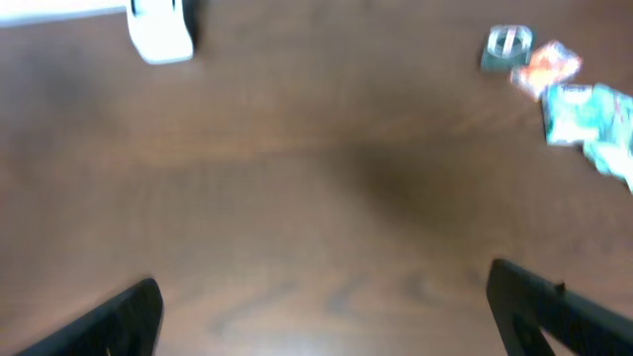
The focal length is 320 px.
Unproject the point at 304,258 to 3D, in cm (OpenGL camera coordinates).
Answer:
(-1.2, -10.3, -40.2)

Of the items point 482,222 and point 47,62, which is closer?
point 482,222

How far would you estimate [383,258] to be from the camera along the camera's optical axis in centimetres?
39.4

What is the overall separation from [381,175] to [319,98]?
15.4 cm

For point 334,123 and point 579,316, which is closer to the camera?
point 579,316

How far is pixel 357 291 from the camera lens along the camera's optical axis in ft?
1.253

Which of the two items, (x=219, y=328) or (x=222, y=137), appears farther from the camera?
(x=222, y=137)

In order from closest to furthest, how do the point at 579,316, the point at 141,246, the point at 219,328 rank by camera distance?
the point at 579,316, the point at 219,328, the point at 141,246

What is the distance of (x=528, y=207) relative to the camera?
15.91 inches

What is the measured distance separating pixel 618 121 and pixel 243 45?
54.2 centimetres

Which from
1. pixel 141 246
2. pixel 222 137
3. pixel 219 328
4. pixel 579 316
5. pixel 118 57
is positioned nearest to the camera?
pixel 579 316

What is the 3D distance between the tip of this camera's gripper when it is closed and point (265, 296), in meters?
0.319

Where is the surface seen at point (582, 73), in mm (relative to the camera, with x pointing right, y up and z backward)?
(399, 153, -472)

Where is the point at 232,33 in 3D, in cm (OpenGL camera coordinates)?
(-14.1, 25.0, -55.7)

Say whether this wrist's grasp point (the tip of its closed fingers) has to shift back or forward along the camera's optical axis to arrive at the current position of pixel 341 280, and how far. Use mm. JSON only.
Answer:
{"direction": "forward", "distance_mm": 293}

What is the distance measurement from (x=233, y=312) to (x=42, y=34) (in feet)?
2.071

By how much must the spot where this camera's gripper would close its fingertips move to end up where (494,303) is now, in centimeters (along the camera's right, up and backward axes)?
(4.8, 0.2, 1.1)

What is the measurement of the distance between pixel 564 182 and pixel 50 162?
2.396ft

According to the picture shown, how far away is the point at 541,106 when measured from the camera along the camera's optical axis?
1.497ft

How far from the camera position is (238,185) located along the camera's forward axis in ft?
1.466

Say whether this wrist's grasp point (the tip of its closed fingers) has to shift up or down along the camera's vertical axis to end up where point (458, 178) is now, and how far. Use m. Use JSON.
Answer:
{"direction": "up", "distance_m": 0.032}

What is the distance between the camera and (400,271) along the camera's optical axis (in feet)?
1.270

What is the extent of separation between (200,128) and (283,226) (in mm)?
204

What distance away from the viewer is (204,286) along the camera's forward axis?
398mm

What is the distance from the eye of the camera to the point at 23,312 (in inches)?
15.85

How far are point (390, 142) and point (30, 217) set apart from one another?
0.523m

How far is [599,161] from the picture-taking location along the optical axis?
0.400m
